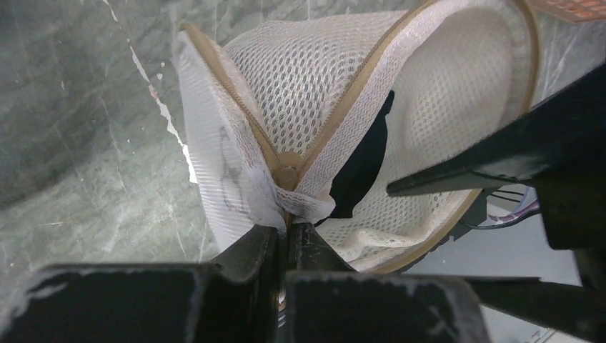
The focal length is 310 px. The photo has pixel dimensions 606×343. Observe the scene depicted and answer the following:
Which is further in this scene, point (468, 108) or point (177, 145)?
point (177, 145)

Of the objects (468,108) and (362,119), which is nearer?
(362,119)

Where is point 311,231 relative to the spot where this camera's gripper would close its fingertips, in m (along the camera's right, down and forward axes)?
(0.009, 0.002, -0.045)

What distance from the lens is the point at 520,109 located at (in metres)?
0.186

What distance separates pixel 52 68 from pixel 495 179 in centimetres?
26.3

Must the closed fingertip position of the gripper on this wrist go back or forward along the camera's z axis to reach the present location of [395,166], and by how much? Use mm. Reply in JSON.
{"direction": "forward", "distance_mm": 82}

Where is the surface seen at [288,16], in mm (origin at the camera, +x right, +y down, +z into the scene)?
(-11, -127, 248)

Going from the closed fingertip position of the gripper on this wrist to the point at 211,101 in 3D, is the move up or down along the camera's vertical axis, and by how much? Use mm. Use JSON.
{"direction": "up", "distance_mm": 46}

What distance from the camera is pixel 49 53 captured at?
192 millimetres

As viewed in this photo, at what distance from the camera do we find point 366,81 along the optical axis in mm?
116

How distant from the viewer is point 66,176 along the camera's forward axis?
0.213 metres

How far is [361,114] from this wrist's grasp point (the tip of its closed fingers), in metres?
0.058

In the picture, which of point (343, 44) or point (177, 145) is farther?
point (177, 145)

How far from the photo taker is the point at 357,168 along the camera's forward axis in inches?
9.59

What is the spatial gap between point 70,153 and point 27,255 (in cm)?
8.0

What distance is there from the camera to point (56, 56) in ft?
0.635

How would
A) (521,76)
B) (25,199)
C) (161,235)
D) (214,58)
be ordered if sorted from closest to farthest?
(214,58), (521,76), (25,199), (161,235)

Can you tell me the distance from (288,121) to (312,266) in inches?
2.43

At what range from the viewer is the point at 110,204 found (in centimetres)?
23.0

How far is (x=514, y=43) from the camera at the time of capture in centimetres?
17.3

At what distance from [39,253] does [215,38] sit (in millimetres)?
202

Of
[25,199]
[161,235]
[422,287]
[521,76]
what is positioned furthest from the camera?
[161,235]

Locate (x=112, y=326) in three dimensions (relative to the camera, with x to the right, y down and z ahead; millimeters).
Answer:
(-19, 15, 30)

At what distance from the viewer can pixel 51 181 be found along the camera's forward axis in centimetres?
21.1

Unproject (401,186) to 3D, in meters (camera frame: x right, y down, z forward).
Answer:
(0.053, 0.007, 0.164)

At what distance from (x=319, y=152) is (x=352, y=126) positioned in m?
0.017

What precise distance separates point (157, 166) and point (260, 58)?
150mm
